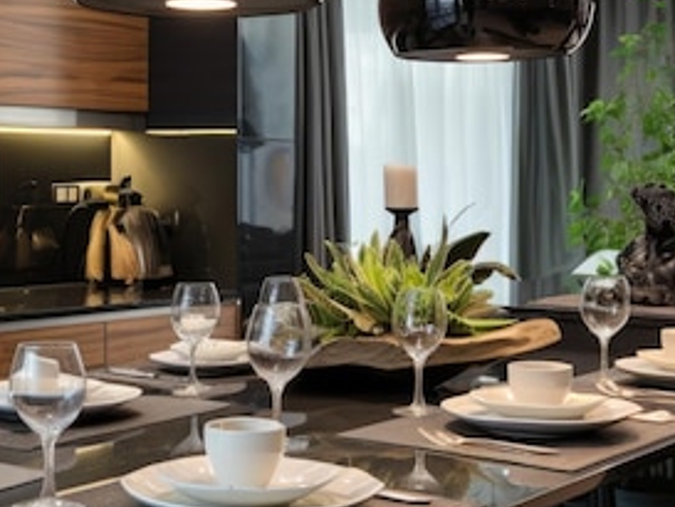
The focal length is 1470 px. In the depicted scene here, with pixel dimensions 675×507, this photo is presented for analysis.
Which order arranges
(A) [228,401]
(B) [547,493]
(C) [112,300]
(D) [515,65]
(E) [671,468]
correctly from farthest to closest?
(D) [515,65] > (C) [112,300] > (E) [671,468] > (A) [228,401] > (B) [547,493]

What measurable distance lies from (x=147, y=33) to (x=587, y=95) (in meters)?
3.11

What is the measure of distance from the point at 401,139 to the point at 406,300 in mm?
3962

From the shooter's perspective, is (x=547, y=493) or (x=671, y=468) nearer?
(x=547, y=493)

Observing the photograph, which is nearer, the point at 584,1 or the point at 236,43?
the point at 584,1

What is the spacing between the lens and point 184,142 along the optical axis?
194 inches

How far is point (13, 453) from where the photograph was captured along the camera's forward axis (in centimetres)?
191

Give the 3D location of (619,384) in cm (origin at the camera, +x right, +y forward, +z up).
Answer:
(49, 266, -23)

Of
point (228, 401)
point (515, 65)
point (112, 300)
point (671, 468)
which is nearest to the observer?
point (228, 401)

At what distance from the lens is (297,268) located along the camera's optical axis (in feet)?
16.6

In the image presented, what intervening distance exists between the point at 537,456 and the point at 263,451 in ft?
1.85

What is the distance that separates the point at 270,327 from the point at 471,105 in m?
4.77

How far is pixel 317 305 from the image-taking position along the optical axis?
259 cm

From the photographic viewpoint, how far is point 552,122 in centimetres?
712

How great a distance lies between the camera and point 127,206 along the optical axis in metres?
4.93

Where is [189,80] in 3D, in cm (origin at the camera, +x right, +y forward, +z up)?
(-49, 483, 57)

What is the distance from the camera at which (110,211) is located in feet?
16.2

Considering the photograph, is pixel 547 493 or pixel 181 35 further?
pixel 181 35

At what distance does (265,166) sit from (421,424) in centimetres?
276

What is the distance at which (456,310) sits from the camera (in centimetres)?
265

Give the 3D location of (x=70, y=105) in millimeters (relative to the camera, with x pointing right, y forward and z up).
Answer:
(-836, 4572, 467)

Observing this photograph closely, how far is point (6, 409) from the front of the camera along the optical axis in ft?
7.06

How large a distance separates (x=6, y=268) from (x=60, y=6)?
2.88 feet
